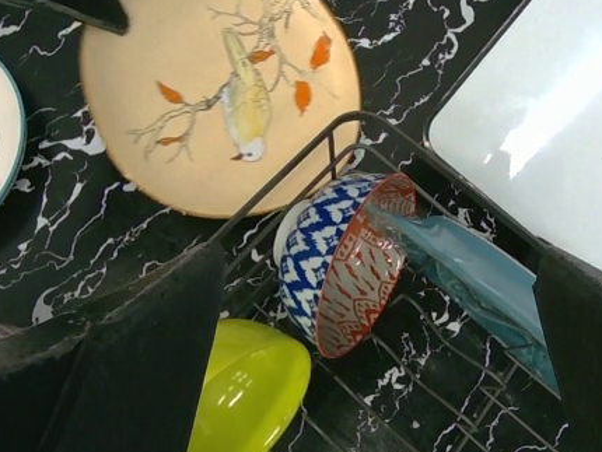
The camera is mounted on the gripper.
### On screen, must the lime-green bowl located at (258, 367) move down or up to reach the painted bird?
Up

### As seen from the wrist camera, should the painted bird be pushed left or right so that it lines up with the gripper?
Right

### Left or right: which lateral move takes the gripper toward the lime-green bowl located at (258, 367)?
Left

